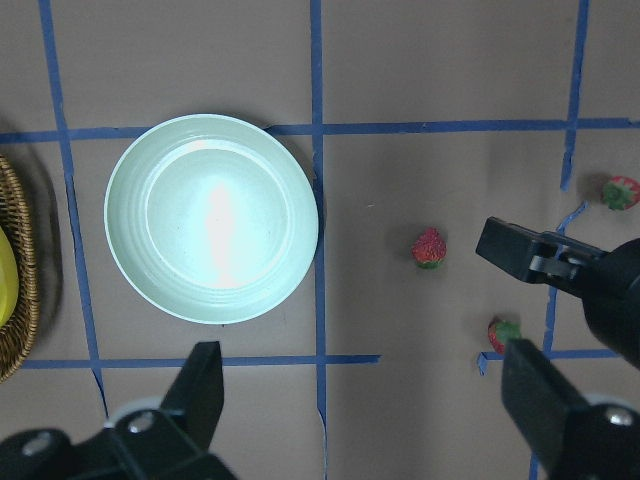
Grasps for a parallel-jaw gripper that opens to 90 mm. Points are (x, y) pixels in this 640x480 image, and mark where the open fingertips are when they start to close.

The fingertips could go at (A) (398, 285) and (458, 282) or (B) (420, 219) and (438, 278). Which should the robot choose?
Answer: B

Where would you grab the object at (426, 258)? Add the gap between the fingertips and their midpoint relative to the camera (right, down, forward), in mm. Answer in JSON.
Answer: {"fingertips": [[405, 265], [449, 230]], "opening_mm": 55, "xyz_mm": [97, 10, 459]}

